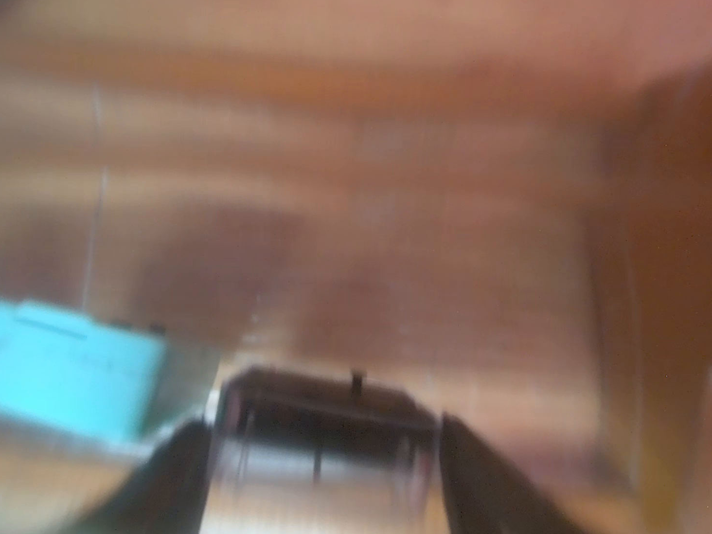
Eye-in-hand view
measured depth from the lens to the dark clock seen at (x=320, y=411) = 85 millimeters
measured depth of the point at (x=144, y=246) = 153 millimeters
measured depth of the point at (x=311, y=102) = 171 millimeters
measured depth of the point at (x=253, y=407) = 83 millimeters
